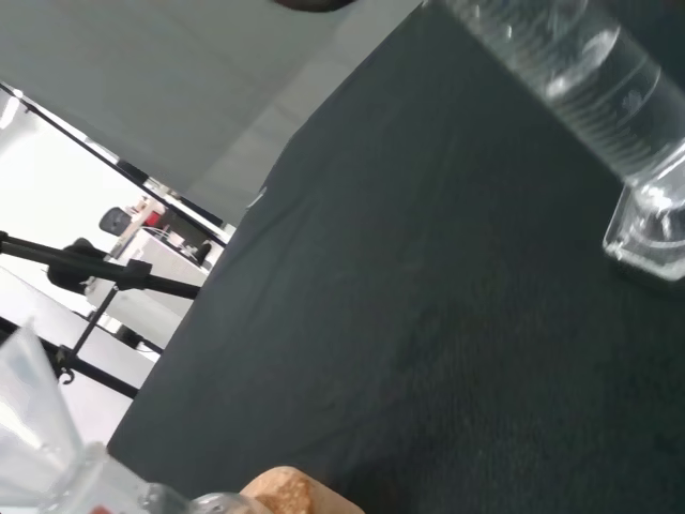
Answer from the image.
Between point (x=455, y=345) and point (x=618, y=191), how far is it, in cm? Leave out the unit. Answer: 8.2
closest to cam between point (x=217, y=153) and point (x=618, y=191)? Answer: point (x=618, y=191)
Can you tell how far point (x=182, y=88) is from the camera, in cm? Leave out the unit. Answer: 223.1
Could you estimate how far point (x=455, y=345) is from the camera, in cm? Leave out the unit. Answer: 25.5
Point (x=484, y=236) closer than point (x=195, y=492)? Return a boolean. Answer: true
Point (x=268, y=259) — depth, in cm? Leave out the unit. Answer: 62.0
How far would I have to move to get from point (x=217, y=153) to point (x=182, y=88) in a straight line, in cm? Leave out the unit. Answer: 27.1
